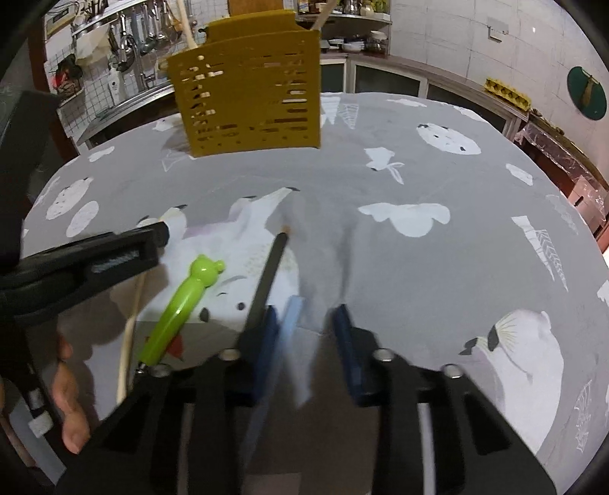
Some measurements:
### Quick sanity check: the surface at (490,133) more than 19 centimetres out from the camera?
Yes.

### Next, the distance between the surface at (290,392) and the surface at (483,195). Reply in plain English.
In the real scene, the surface at (290,392) and the surface at (483,195) are separated by 24.9 centimetres, point to point.

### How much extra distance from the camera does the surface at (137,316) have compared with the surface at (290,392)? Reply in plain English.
The offset in depth of the surface at (137,316) relative to the surface at (290,392) is 2.2 centimetres.

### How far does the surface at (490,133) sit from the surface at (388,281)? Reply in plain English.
The real-world distance between the surface at (388,281) and the surface at (490,133) is approximately 43.7 centimetres.

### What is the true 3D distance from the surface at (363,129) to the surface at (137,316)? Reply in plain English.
The segment joining the surface at (363,129) and the surface at (137,316) has a length of 30.7 centimetres.

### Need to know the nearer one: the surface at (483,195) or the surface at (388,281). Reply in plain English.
Between the surface at (483,195) and the surface at (388,281), the one more in the foreground is the surface at (388,281).

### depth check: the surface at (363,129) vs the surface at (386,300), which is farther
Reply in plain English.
Out of the surface at (363,129) and the surface at (386,300), the one further from the camera is the surface at (363,129).

